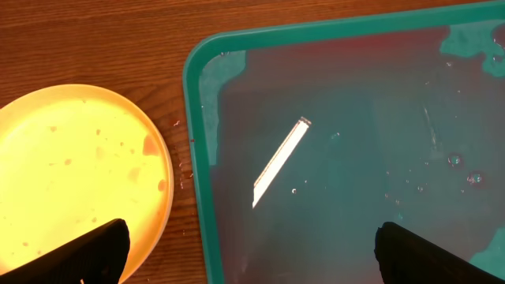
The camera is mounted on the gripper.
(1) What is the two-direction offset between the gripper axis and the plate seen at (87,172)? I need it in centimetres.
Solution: 15.4 centimetres to the left / 5.6 centimetres down.
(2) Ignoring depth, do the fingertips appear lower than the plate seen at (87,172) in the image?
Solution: Yes.
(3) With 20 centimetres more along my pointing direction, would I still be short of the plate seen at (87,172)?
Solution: No.
